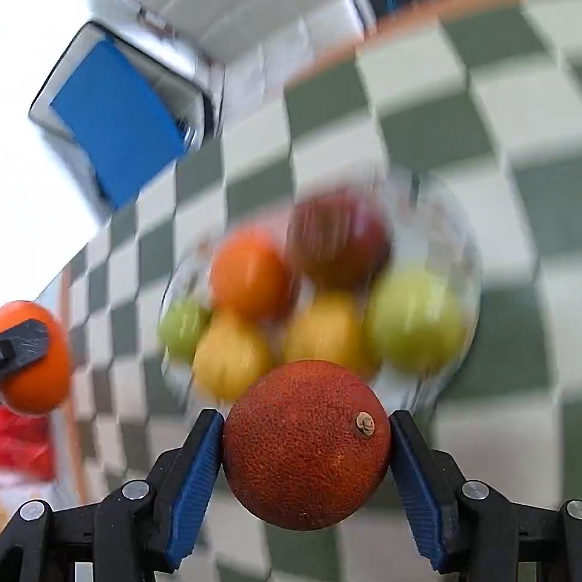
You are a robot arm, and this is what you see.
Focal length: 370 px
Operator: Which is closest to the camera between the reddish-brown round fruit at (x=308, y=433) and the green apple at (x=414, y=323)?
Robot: Should be the reddish-brown round fruit.
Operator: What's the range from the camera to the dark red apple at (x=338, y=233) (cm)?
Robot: Maybe 18.8 cm.
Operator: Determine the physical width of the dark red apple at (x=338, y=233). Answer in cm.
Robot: Something like 5.8 cm.
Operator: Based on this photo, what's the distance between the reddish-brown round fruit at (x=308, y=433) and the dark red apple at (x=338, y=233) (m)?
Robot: Close to 0.123 m.
